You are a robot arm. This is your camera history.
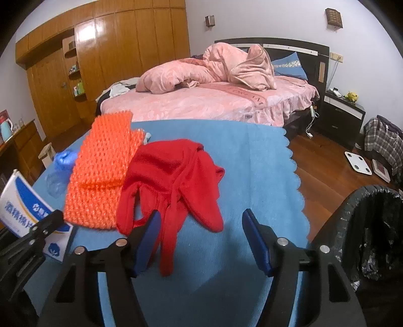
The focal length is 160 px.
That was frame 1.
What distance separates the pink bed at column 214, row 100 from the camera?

65.3 cm

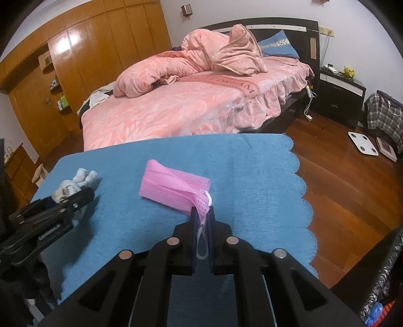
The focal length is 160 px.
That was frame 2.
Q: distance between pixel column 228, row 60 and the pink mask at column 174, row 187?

79.9 cm

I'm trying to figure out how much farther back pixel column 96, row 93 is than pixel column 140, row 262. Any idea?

102.5 cm

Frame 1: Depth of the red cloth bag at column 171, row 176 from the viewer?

16.3 cm

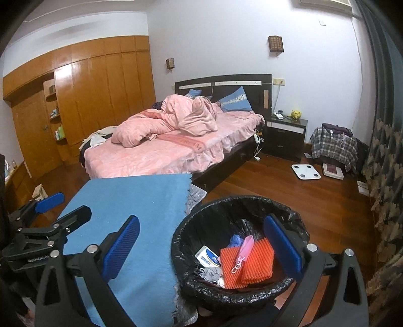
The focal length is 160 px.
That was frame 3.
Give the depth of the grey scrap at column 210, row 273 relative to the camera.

37.5 cm

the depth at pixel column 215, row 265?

41.6 cm

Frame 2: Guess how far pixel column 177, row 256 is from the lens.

6.8 cm

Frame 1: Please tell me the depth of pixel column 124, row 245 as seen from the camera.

6.6 cm

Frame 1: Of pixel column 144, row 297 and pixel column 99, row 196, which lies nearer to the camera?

Pixel column 144, row 297

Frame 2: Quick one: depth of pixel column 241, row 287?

4.5 cm

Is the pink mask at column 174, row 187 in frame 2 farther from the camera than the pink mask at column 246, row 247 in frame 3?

No

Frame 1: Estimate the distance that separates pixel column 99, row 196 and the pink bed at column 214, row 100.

64.2 cm

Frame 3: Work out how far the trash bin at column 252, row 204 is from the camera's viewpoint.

46.7 cm

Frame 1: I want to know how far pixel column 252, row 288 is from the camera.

10.0 cm

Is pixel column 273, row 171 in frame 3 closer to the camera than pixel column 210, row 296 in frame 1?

No

